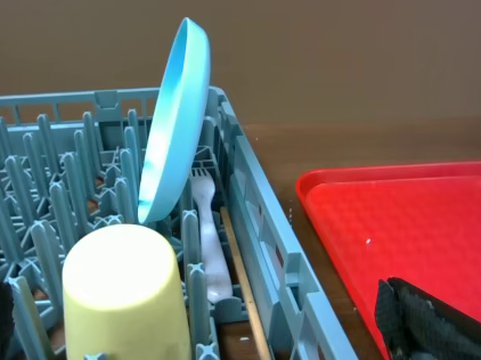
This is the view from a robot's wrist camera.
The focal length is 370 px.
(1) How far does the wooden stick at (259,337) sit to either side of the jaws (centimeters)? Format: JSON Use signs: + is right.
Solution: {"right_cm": 4.4}
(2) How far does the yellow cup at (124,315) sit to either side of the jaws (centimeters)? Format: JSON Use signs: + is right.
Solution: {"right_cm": -3.1}
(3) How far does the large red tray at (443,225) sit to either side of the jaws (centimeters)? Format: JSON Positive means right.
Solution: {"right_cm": 25.5}
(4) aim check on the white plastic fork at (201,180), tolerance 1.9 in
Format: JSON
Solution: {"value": false}
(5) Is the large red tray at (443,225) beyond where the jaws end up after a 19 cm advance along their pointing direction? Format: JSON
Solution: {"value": true}
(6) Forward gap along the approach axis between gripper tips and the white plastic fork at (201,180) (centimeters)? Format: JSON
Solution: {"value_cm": 25.4}
